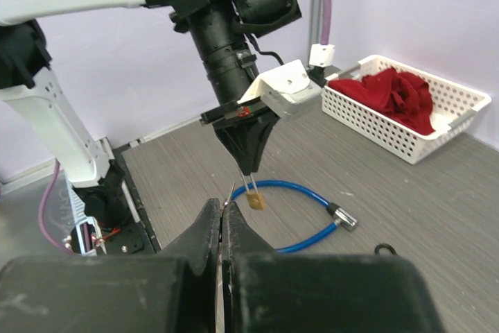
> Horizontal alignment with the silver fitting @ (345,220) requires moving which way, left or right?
I'd say right.
